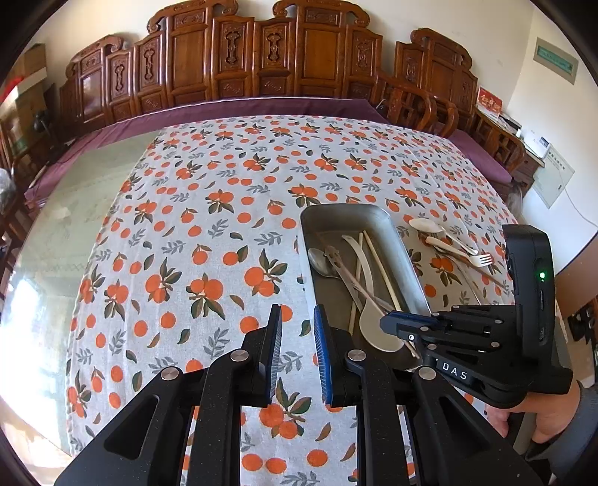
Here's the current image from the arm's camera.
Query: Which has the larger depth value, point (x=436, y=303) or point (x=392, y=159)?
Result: Point (x=392, y=159).
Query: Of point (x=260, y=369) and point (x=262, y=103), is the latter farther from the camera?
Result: Yes.
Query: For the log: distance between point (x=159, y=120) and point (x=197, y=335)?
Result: Around 43.3 inches.
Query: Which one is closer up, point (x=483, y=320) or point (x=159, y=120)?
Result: Point (x=483, y=320).
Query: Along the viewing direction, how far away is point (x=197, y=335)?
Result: Around 9.1 inches.
